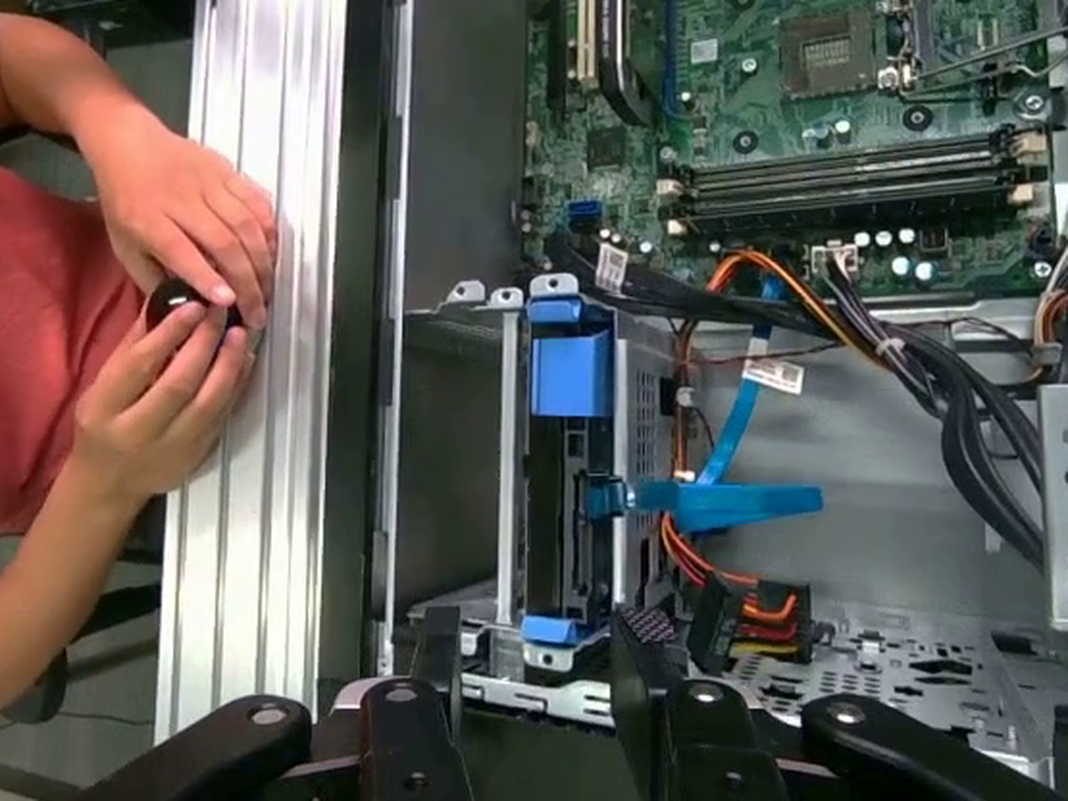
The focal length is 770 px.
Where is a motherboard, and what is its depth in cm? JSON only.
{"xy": [795, 68], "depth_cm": 37.0}
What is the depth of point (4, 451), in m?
0.678
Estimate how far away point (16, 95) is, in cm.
66.0
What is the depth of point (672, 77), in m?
0.392
